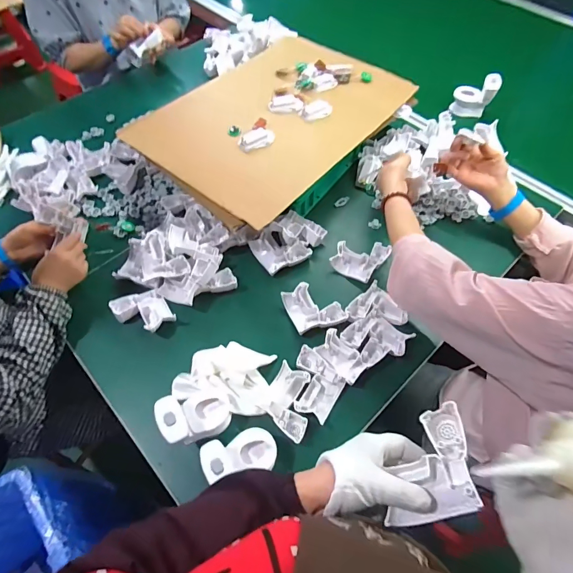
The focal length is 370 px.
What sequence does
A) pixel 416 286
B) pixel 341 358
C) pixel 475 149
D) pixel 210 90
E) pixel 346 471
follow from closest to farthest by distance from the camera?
pixel 346 471, pixel 416 286, pixel 341 358, pixel 475 149, pixel 210 90

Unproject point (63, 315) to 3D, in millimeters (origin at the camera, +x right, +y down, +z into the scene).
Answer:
(-407, 53, 681)

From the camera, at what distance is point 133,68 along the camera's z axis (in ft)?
3.854

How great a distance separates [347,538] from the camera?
0.273 metres

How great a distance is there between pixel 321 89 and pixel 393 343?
64.7cm

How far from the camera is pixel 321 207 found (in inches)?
34.21

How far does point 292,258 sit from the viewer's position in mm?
777

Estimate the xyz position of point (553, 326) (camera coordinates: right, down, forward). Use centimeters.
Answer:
(32.7, 4.9, 45.6)

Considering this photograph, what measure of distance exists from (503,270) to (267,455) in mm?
625

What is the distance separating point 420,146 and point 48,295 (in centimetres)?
87.2

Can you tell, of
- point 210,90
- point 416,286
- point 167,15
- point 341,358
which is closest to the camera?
point 416,286

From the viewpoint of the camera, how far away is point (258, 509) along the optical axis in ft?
1.102

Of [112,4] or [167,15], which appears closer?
[112,4]

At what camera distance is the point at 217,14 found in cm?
124.5

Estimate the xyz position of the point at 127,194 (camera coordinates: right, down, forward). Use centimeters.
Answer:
(-36.7, -21.2, 86.3)

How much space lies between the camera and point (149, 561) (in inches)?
12.46

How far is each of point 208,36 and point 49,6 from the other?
0.427 metres

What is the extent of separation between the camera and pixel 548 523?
287 mm

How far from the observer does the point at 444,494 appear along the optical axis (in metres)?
0.362

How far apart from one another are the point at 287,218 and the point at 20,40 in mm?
2099

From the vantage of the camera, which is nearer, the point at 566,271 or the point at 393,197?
the point at 393,197

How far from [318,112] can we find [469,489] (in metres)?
0.786

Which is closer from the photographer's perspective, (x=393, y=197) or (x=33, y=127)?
(x=393, y=197)
